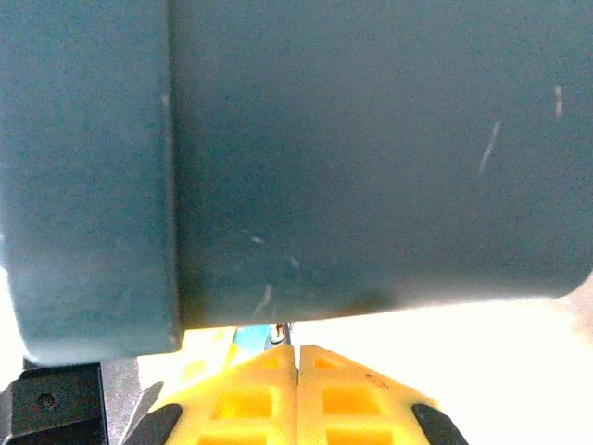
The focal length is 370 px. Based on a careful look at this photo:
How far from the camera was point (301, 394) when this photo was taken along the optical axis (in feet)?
0.22

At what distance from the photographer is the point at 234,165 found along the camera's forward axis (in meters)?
0.06

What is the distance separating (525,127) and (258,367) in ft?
0.22

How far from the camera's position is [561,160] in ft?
0.20

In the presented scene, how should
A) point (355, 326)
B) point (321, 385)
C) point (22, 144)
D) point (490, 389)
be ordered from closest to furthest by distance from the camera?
point (22, 144) < point (321, 385) < point (490, 389) < point (355, 326)

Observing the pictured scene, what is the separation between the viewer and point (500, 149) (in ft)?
0.20

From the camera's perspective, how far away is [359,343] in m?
0.16

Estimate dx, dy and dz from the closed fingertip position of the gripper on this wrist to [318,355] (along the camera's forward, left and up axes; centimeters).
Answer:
(-1.0, -0.4, 0.6)

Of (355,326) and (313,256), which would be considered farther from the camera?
(355,326)

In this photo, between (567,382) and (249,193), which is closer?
(249,193)

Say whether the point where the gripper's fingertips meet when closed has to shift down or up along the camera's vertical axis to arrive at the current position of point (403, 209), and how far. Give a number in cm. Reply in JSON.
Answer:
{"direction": "up", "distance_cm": 3.8}

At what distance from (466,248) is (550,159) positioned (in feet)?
0.07

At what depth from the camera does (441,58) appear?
0.186 ft

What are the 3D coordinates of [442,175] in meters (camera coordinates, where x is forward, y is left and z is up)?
(0.061, -0.024, 0.008)

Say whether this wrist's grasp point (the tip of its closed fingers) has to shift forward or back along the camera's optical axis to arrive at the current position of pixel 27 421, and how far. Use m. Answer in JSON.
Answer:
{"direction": "forward", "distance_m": 0.030}

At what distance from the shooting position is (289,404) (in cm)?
6.4

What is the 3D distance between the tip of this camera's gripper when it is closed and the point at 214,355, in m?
0.03

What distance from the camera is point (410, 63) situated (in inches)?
2.21

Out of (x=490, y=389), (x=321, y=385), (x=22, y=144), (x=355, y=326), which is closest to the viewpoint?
(x=22, y=144)

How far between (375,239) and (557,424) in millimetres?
73

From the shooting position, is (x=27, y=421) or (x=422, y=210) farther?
(x=27, y=421)

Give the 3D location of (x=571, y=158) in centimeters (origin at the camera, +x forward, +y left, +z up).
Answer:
(6.2, -4.7, 1.2)

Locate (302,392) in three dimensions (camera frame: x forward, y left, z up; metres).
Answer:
(0.068, -0.001, -0.031)

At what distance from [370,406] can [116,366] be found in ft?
0.30

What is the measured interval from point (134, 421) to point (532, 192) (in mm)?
117

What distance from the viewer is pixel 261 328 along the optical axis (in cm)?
11.5

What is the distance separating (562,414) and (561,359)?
0.53 inches
